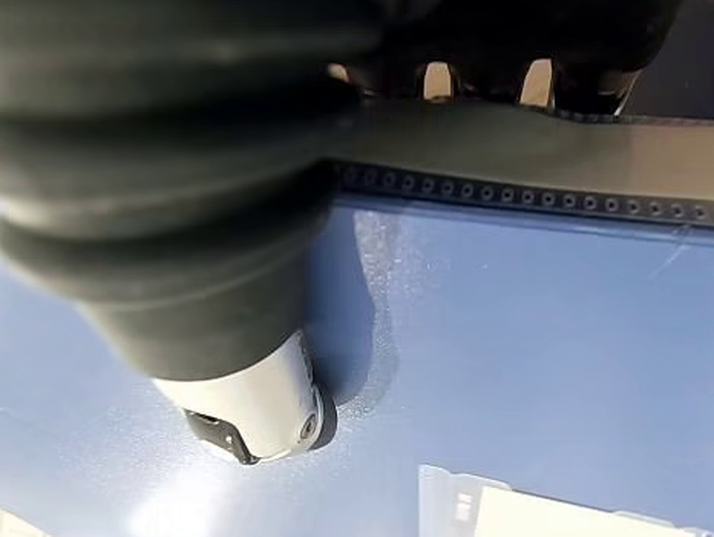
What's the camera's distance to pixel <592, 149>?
7.7cm.
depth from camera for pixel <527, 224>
7.5cm.
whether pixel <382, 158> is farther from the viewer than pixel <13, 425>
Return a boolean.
False
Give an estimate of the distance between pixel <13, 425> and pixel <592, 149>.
20.8cm.
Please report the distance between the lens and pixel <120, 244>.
6.5cm.
